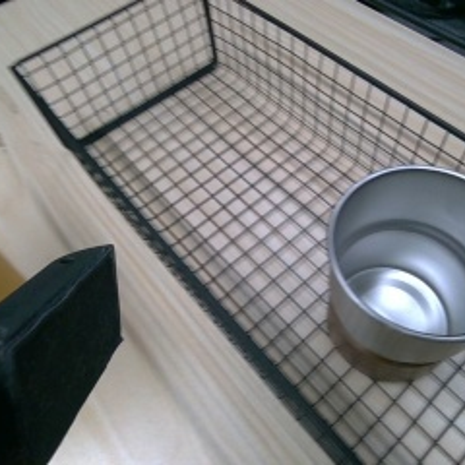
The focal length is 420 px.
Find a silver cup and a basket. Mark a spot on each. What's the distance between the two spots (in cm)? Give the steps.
Silver cup: at (423, 231), depth ≈ 21.2 cm
Basket: at (223, 124), depth ≈ 32.6 cm
Offset in the image plane ≈ 13.8 cm
Depth offset = 32.6 - 21.2 = 11.4 cm
Total distance = √(offset in the image plane² + depth offset²) = √(13.8² + 11.4²) = 17.9 cm
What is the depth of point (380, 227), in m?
0.216
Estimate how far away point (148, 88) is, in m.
0.355
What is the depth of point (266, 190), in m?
0.290
